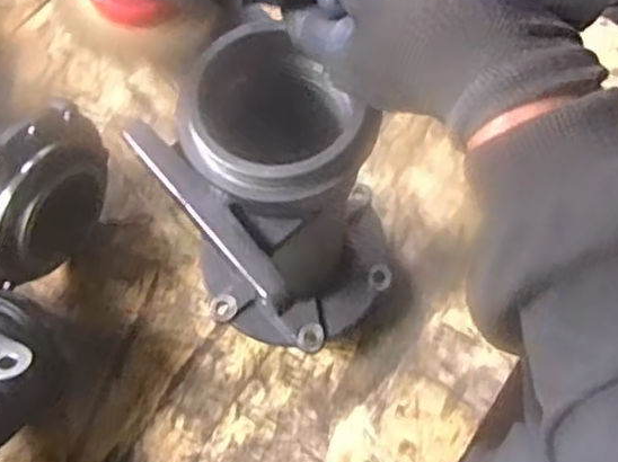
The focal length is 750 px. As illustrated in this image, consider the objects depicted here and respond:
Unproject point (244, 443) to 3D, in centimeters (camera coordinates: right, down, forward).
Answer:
(-5.3, 17.1, 63.3)

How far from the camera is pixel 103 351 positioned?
2.132 feet

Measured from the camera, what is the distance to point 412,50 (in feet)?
0.952

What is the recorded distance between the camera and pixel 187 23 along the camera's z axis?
400 millimetres

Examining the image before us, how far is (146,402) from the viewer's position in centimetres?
64.4

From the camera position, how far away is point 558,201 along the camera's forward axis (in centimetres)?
25.6

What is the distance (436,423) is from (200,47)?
0.383 m

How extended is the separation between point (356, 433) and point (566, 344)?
0.392 metres

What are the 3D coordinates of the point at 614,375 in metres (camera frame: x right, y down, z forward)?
(0.101, 0.047, 0.254)

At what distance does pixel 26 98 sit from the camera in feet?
2.508

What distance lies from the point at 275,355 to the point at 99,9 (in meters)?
0.350

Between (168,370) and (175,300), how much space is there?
0.061 metres

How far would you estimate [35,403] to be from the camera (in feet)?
1.884

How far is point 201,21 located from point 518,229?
0.223 meters

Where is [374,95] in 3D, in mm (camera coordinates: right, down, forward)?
(30, -62, 330)

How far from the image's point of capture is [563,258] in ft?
0.833

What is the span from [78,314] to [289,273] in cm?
19.1

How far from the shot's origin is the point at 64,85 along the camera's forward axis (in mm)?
733
